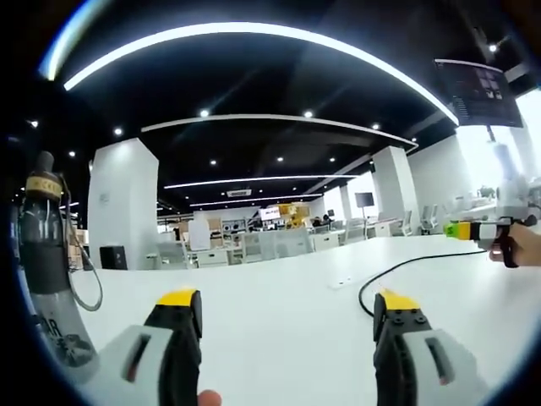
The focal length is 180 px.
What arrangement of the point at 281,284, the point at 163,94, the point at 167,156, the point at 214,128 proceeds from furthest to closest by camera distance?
the point at 167,156
the point at 214,128
the point at 163,94
the point at 281,284

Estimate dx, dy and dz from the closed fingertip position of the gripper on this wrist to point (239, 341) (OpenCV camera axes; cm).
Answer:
(-6.6, 15.5, 9.0)

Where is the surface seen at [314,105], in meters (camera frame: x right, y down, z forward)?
(0.529, -1.747, 2.651)

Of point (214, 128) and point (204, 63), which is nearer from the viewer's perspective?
point (204, 63)

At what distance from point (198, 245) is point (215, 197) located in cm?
357.3

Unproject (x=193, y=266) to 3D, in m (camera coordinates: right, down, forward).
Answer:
(-1.134, 0.741, 1.973)

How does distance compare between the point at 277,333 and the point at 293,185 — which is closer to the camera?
the point at 277,333

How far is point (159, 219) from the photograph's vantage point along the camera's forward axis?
5.033 m

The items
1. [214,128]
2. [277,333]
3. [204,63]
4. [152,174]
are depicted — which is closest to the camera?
[277,333]

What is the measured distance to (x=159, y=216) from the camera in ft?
16.545

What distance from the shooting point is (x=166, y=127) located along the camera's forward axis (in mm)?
2412

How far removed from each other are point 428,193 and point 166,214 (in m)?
8.359

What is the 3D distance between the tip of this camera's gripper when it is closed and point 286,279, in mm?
460

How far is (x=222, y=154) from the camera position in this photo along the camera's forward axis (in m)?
3.792

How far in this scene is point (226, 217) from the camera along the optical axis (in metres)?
5.218

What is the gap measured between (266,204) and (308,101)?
3.511 m

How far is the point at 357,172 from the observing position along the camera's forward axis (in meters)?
5.520

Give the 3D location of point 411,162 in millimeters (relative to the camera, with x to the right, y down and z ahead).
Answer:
(4066, -1446, 4511)

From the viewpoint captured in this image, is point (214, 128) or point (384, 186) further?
point (384, 186)

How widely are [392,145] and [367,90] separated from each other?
94.29 inches

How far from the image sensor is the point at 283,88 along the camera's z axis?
2216 millimetres

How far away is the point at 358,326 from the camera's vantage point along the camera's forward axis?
21.4cm

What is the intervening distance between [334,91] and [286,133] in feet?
4.401

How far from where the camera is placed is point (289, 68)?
183.1cm

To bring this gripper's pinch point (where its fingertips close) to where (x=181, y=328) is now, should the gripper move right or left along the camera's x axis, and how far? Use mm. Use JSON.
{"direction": "left", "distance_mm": 51}

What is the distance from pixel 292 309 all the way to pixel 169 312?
299 millimetres

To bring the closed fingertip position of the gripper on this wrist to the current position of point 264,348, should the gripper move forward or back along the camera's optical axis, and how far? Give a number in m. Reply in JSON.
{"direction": "forward", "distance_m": 0.069}
